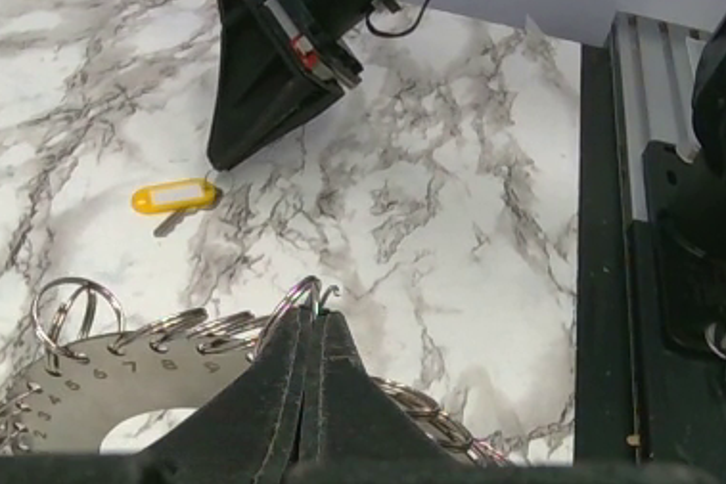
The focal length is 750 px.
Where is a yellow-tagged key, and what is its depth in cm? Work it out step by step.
Pixel: (192, 194)
Endpoints: (132, 203), (215, 191)
Apparent size = √((215 - 132)² + (203 - 191)²) = 84 px
Physical size ≈ 4.9 cm
Depth = focal length × physical size / apparent size = 750 × 4.9 / 84 = 43.8 cm
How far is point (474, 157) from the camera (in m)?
0.519
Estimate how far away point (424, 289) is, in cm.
42.2
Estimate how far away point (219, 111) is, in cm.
44.2
